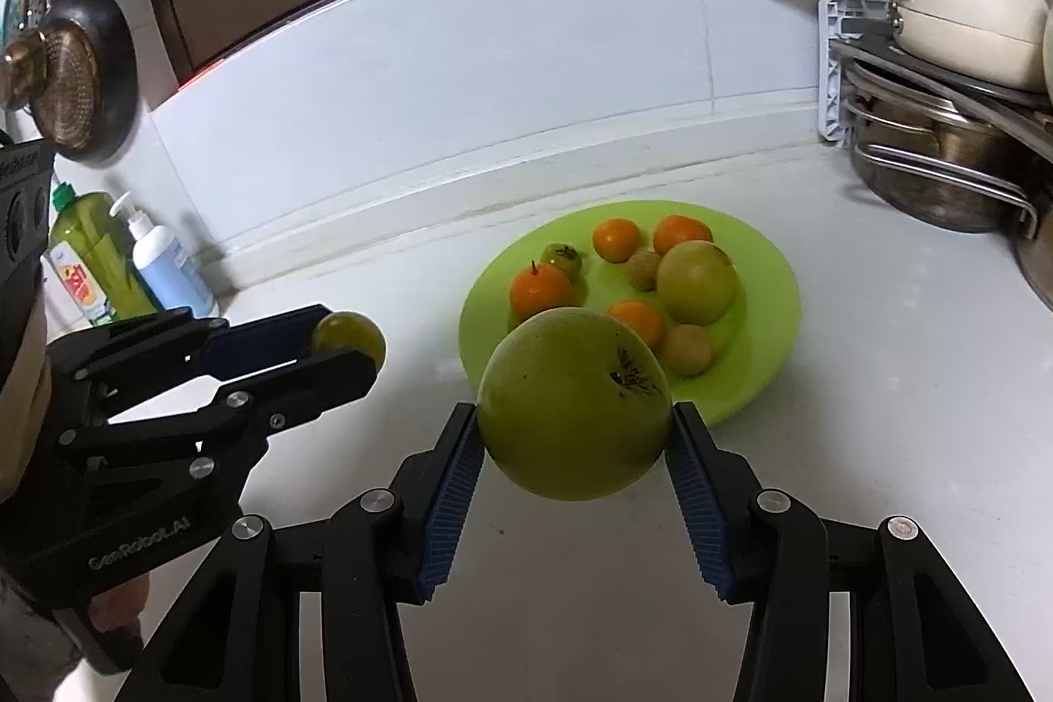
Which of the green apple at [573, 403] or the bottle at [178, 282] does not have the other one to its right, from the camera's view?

the green apple

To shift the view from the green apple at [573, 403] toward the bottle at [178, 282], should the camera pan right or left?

left

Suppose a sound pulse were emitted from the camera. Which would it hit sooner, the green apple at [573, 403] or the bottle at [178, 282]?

the green apple

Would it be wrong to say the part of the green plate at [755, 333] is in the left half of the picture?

yes

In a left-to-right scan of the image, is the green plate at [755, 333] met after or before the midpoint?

after

